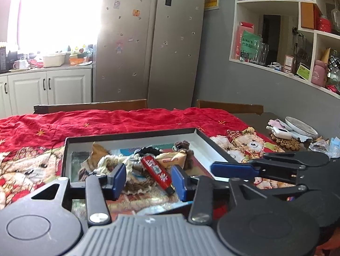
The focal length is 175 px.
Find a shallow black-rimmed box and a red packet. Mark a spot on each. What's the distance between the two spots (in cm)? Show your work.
Shallow black-rimmed box: pixel (129, 135), depth ~ 38.5 cm
Red packet: pixel (156, 171), depth ~ 28.6 cm
Difference in the image plane ~ 7.8 cm
Depth difference = 38.5 - 28.6 = 9.9 cm
Total distance = sqrt(difference in the image plane**2 + depth difference**2) = sqrt(7.8**2 + 9.9**2) = 12.6 cm
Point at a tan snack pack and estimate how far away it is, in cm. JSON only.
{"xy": [171, 158], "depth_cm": 30.9}
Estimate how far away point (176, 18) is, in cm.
126.7
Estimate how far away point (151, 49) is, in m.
1.319
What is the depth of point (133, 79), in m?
1.376
